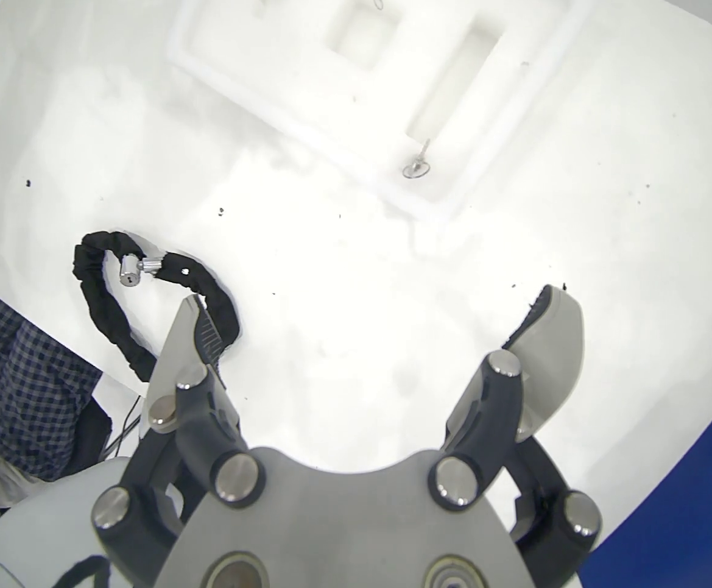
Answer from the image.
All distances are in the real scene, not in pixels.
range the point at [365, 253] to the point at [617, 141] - 23.7cm
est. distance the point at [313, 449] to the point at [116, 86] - 48.4cm
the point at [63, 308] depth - 40.2cm
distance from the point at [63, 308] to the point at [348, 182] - 45.3cm
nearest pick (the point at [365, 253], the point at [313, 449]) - The point at [365, 253]
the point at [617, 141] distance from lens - 21.6cm
